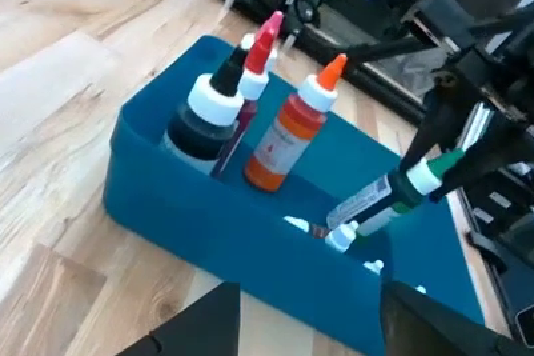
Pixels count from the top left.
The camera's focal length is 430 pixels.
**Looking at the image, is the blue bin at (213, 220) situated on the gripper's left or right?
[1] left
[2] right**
1

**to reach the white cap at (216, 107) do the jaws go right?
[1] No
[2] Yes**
1

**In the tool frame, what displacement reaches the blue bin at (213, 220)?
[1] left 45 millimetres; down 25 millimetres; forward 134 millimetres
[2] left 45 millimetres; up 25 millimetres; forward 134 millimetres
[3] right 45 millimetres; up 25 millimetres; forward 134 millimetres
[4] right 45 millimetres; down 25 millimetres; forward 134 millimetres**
1

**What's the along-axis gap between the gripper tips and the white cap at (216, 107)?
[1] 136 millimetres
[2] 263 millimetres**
1

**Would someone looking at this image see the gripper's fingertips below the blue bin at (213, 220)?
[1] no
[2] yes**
2

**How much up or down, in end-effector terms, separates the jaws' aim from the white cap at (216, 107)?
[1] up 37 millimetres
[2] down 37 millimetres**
1

